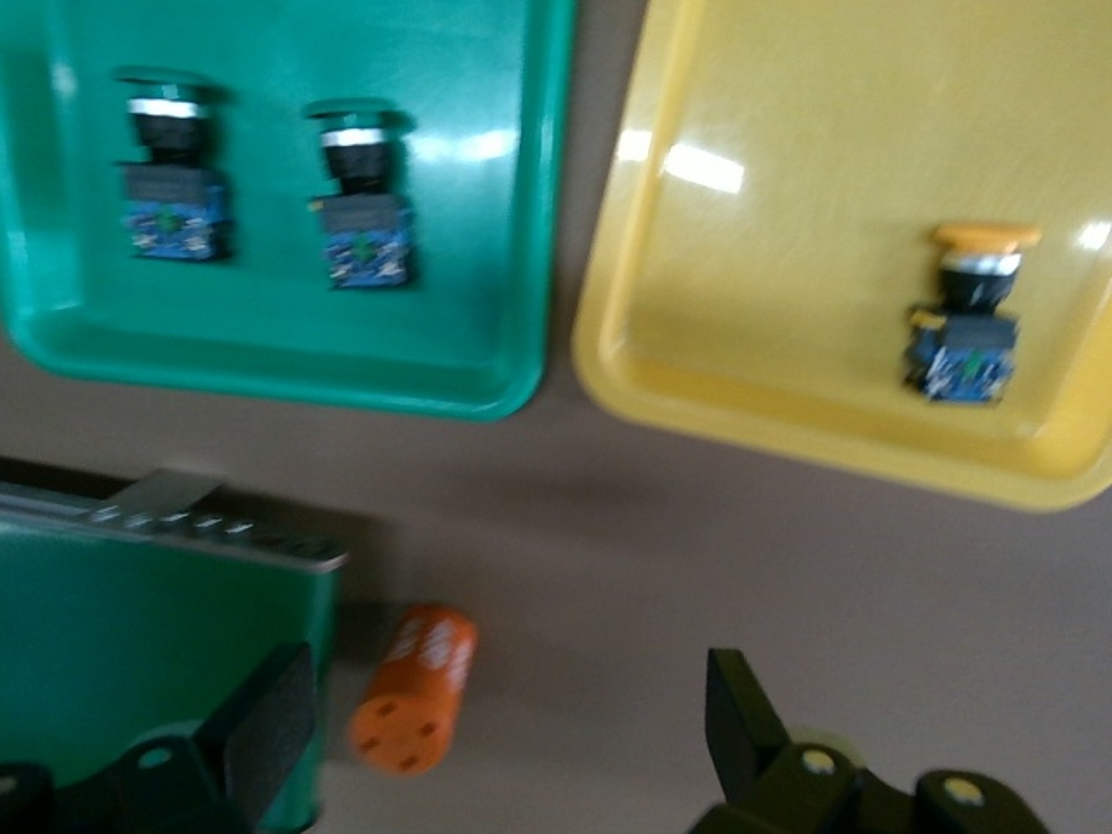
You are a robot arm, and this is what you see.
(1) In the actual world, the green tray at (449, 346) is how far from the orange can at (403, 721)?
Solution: 6.9 in.
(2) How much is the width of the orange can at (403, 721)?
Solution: 1.7 in.
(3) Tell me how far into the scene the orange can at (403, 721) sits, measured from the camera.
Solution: 12.0 in.
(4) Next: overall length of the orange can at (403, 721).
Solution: 3.4 in.
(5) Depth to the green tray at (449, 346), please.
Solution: 13.0 in.
